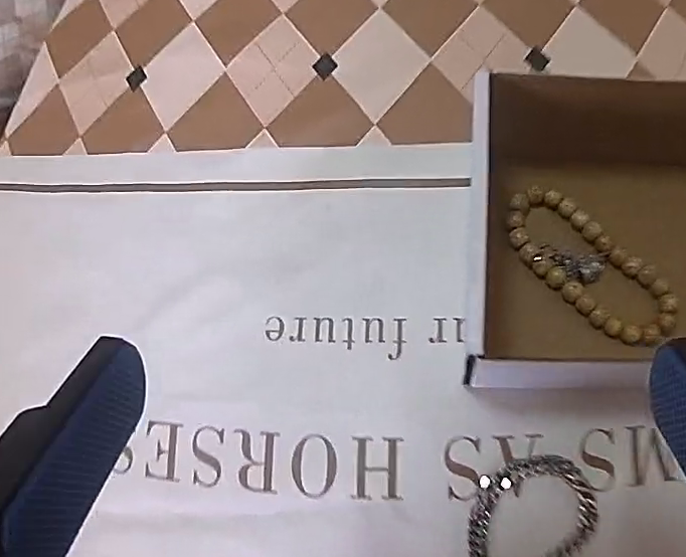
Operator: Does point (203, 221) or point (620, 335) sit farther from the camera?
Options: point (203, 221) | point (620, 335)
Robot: point (203, 221)
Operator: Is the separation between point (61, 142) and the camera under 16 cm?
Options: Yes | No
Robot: No
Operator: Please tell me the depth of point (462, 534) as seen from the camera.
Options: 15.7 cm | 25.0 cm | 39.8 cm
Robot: 25.0 cm
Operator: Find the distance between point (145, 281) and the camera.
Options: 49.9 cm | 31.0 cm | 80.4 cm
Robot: 31.0 cm
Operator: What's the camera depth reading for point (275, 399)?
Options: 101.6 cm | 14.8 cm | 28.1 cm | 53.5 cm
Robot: 28.1 cm
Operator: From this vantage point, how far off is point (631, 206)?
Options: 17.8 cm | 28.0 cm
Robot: 28.0 cm
